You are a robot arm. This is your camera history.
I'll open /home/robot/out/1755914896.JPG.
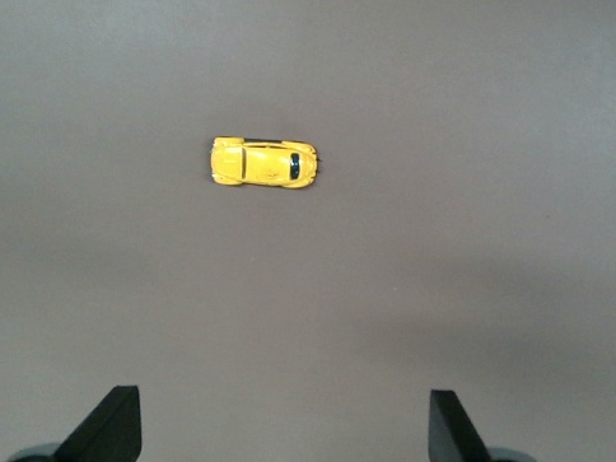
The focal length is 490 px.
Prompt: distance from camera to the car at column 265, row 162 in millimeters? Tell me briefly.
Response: It's 476 millimeters away.

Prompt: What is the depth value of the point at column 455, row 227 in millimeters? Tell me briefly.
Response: The camera is 512 millimeters from the point at column 455, row 227.

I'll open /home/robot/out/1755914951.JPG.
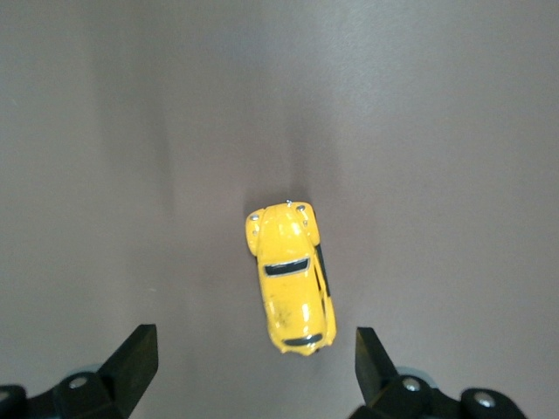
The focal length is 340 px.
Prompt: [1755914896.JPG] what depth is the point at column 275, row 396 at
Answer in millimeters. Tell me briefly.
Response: The point at column 275, row 396 sits about 567 millimeters away.

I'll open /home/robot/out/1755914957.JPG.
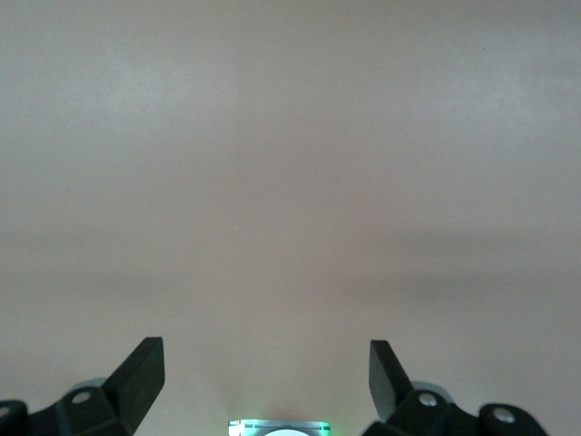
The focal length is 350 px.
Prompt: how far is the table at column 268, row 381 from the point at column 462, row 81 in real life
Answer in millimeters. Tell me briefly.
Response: That's roughly 612 millimeters.

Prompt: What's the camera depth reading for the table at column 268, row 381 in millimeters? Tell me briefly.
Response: That's 652 millimeters.

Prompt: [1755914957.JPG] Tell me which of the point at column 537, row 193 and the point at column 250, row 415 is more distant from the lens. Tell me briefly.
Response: That's the point at column 250, row 415.

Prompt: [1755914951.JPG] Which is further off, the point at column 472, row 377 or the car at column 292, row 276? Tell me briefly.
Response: The point at column 472, row 377 is farther.

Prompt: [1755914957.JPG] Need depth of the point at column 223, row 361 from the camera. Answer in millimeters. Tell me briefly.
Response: The point at column 223, row 361 sits about 646 millimeters away.

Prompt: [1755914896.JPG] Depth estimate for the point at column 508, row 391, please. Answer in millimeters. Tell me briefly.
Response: 548 millimeters from the camera.

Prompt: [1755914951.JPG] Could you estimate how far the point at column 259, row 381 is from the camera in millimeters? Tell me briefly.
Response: The point at column 259, row 381 sits about 251 millimeters away.

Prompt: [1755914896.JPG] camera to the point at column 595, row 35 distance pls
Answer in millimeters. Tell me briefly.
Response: Looks like 463 millimeters.

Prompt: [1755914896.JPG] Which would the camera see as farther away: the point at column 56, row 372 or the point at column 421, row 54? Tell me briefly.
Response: That would be the point at column 56, row 372.

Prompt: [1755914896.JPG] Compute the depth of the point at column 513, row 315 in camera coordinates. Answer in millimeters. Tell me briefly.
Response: Around 529 millimeters.

